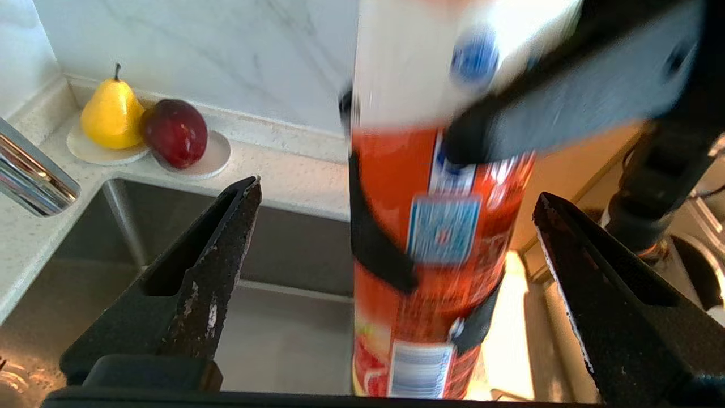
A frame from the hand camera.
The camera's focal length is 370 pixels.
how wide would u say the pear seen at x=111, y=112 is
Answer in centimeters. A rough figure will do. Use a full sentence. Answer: The width of the pear seen at x=111, y=112 is 8 cm.
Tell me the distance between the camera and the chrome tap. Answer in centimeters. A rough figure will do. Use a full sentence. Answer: The range from the camera to the chrome tap is 17 cm.
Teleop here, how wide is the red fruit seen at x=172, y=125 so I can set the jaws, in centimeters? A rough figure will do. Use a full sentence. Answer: The width of the red fruit seen at x=172, y=125 is 7 cm.
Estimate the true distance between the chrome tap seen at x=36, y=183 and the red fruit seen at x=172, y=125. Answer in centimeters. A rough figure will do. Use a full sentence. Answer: A straight line from the chrome tap seen at x=36, y=183 to the red fruit seen at x=172, y=125 would be 30 cm long.
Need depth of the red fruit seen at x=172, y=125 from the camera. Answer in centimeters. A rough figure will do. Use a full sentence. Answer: By my estimate, the red fruit seen at x=172, y=125 is 45 cm from the camera.
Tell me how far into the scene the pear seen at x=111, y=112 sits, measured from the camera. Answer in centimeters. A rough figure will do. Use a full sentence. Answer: The pear seen at x=111, y=112 sits 44 cm from the camera.
